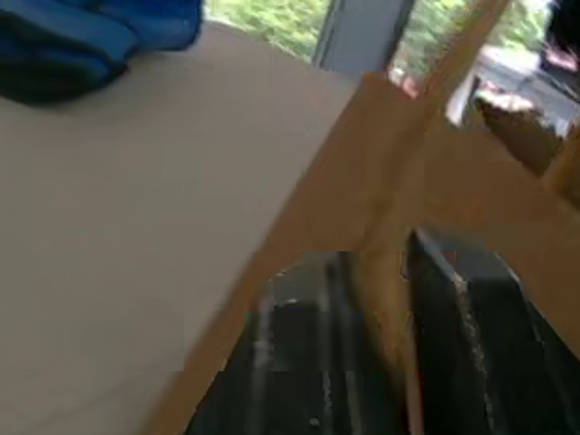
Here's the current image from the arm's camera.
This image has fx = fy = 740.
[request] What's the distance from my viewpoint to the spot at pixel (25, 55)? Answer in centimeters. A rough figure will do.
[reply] 48 centimeters
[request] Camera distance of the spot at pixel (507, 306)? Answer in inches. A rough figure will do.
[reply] 3 inches
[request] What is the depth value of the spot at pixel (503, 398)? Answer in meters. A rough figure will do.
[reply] 0.06 meters
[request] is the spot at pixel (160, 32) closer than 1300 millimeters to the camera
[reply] Yes
